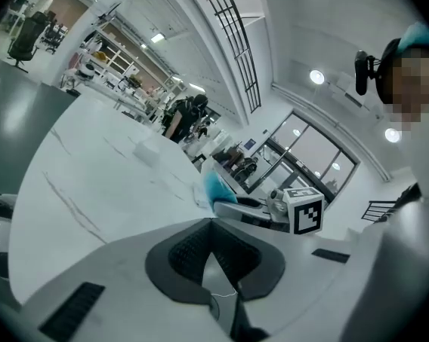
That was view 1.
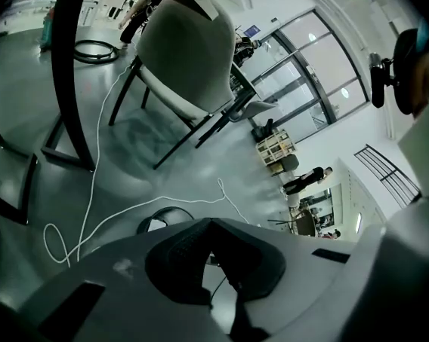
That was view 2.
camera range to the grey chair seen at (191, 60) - 0.21 meters
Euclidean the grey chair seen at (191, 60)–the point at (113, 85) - 0.96 meters
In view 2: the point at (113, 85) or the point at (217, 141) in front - the point at (113, 85)
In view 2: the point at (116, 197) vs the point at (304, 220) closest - the point at (116, 197)
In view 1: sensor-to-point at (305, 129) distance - 3.89 meters
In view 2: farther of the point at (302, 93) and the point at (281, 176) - the point at (281, 176)
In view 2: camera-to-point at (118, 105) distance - 0.47 meters
